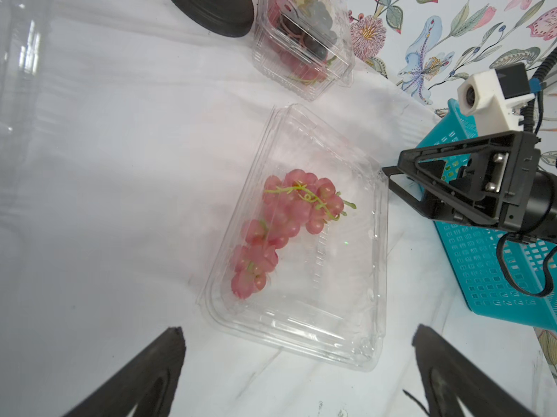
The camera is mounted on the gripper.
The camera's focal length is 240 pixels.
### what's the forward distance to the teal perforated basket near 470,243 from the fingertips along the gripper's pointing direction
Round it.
24 cm

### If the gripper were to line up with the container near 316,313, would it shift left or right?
Right

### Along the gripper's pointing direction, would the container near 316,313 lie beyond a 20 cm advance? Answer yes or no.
No

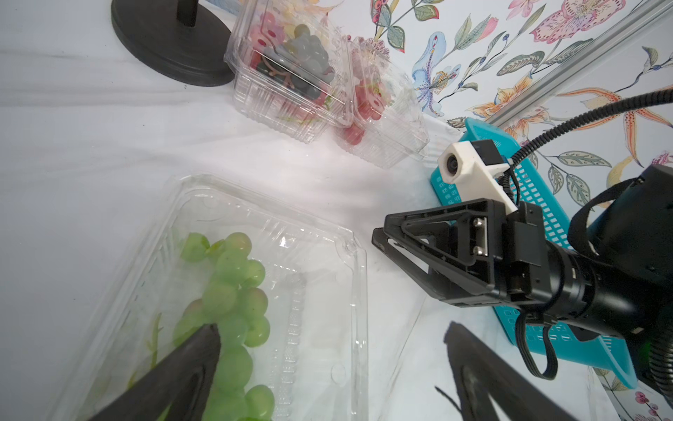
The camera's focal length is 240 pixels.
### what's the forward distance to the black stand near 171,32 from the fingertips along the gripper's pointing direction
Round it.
20 cm

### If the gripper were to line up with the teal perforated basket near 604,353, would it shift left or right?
Right

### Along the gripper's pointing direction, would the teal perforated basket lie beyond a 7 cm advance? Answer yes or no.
Yes

